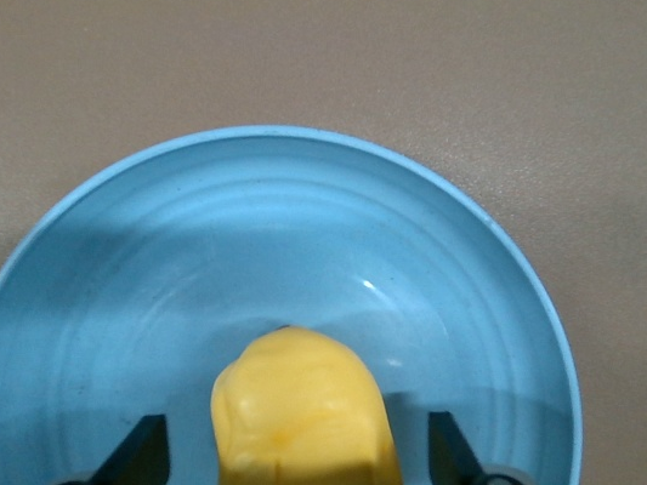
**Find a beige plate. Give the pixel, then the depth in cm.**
Not in view

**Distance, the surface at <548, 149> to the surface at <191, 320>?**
13.8 centimetres

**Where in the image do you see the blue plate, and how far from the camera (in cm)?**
<120, 315>, 16.0 centimetres

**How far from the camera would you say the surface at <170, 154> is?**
14.5 centimetres

